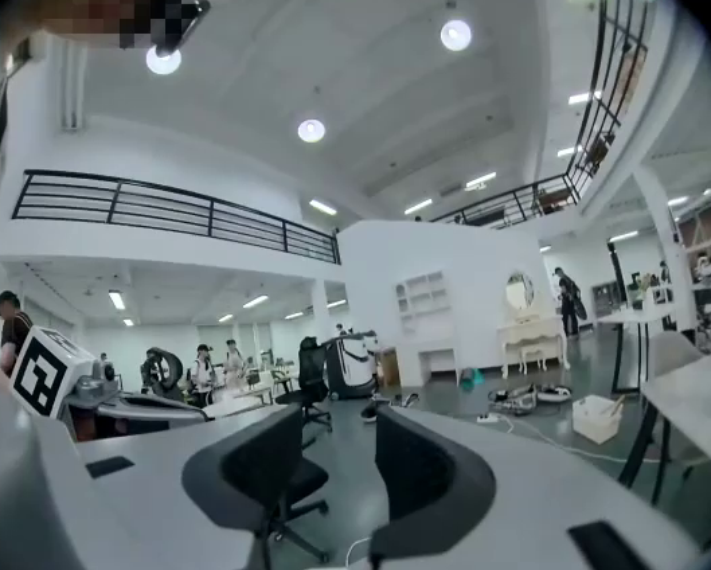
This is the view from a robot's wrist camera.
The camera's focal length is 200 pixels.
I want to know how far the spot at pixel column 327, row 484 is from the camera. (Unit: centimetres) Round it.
104 centimetres.
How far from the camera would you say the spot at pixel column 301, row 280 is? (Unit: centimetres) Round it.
410 centimetres.
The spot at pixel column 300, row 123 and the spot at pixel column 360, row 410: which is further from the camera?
The spot at pixel column 300, row 123.
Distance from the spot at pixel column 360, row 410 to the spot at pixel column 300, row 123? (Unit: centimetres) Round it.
590 centimetres.
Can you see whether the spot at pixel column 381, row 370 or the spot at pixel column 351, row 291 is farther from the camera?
The spot at pixel column 351, row 291.
